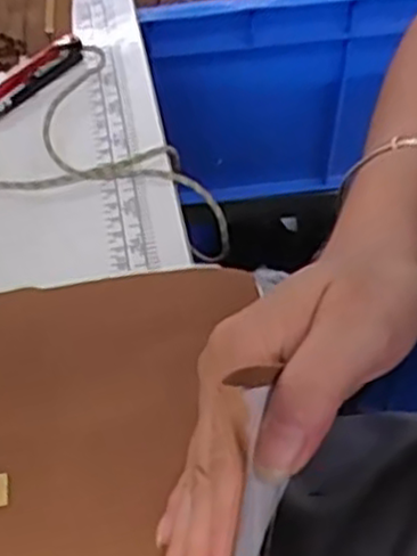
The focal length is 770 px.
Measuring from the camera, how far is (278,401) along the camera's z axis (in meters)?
0.241

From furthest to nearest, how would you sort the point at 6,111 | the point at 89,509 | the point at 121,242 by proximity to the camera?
the point at 6,111 > the point at 121,242 > the point at 89,509

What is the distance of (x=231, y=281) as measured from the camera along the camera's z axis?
1.197ft

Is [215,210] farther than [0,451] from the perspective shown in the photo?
Yes

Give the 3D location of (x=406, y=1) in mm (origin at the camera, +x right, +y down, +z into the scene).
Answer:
(150, -206, 650)

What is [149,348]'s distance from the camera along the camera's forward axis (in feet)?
1.107

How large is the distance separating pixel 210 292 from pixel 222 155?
1.283 feet

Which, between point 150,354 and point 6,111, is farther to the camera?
point 6,111

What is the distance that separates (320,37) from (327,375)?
0.462 m

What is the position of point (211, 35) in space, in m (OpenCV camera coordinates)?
(0.001, -0.179, 0.631)

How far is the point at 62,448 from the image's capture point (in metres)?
0.307

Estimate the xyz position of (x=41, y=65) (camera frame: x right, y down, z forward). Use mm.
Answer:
(-95, -116, 457)

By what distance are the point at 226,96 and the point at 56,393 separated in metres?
0.416

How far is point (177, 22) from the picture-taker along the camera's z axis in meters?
0.620

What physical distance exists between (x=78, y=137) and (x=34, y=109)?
0.032m

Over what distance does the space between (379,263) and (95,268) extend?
0.479 feet

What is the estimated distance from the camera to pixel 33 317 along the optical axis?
35.1cm

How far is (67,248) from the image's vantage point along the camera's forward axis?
0.380 metres

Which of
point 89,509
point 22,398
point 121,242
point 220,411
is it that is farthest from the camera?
point 121,242

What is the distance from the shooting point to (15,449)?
1.002ft

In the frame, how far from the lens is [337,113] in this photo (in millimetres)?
707

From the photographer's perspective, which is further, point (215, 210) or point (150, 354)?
point (215, 210)

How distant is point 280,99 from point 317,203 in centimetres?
14.9
